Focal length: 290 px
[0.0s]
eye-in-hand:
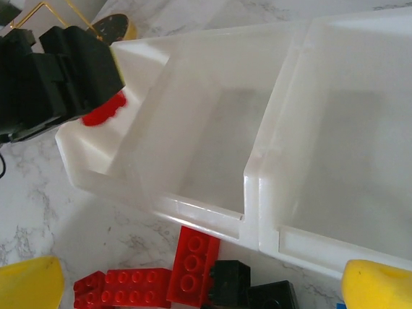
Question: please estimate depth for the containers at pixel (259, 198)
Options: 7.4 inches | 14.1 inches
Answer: 7.4 inches

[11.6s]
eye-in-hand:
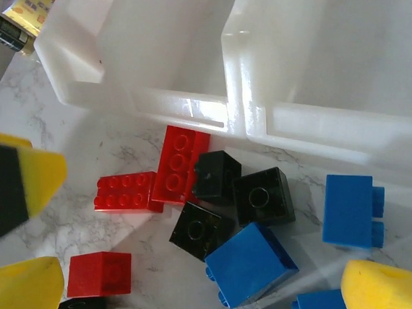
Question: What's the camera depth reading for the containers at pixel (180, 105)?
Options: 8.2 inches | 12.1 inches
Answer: 8.2 inches

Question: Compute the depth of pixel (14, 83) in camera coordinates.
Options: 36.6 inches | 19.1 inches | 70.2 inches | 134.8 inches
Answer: 19.1 inches

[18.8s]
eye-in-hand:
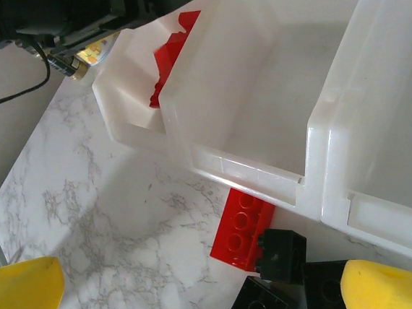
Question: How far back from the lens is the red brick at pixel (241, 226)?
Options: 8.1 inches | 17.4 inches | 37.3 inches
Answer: 8.1 inches

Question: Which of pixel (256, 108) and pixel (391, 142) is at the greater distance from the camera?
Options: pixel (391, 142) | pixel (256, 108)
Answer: pixel (256, 108)

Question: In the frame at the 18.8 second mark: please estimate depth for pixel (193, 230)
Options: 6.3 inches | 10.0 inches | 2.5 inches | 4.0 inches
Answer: 10.0 inches

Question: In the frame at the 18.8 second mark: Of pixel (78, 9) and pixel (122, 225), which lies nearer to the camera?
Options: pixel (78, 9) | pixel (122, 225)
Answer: pixel (78, 9)

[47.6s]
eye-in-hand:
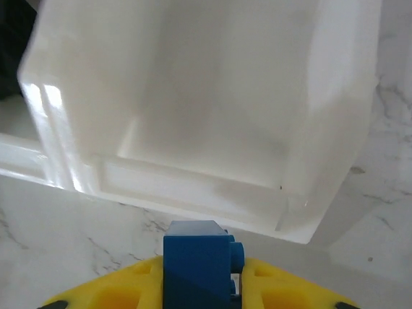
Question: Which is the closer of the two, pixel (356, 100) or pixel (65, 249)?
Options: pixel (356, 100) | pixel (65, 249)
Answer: pixel (356, 100)

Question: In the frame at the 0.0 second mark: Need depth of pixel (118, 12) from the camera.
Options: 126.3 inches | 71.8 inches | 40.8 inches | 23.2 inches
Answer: 23.2 inches

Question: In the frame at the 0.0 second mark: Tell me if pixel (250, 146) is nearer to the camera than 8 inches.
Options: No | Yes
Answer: No

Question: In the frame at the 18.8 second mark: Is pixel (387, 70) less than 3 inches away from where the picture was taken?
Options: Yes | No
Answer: No

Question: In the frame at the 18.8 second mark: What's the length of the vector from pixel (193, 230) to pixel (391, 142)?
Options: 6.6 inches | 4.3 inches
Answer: 6.6 inches

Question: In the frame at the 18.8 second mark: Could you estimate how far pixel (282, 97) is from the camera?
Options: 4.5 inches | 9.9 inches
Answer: 9.9 inches

